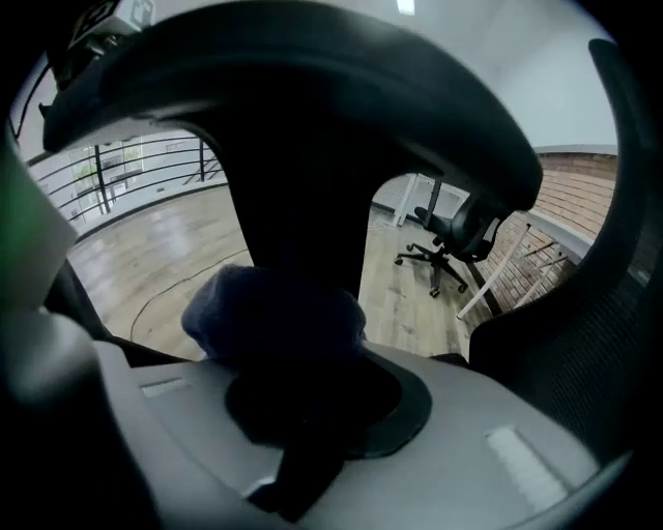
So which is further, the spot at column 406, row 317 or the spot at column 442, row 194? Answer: The spot at column 442, row 194, by depth.
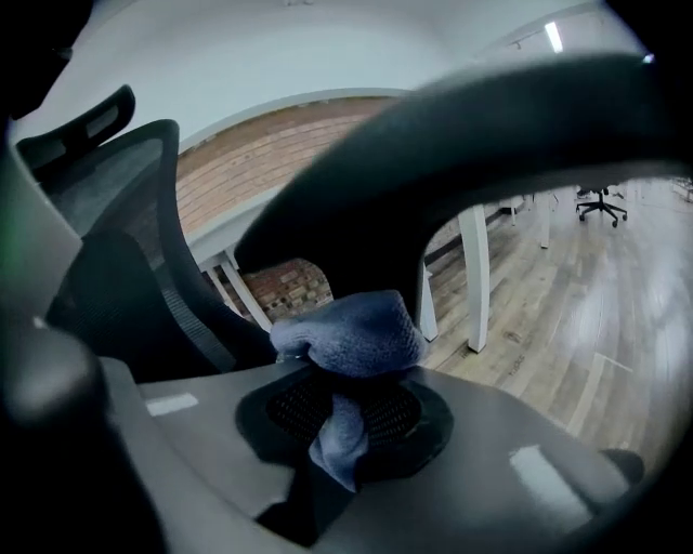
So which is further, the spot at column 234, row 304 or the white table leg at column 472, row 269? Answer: The spot at column 234, row 304, by depth.
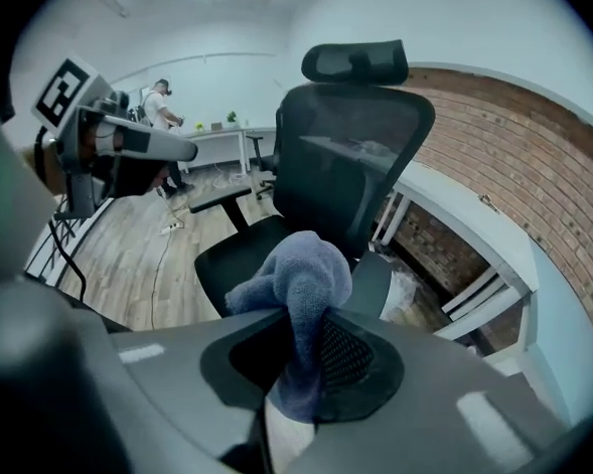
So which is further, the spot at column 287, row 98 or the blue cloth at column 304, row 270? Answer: The spot at column 287, row 98, by depth.
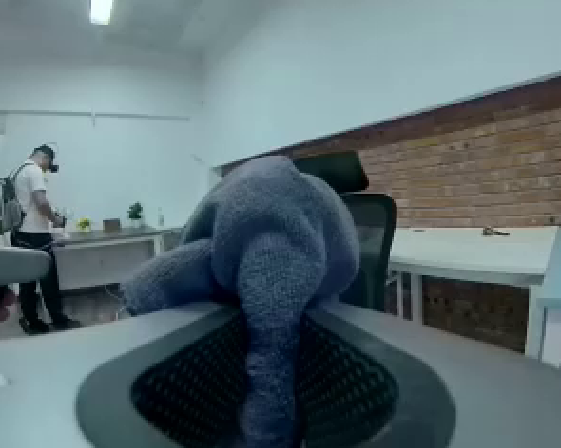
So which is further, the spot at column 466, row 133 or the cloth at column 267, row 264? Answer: The spot at column 466, row 133, by depth.
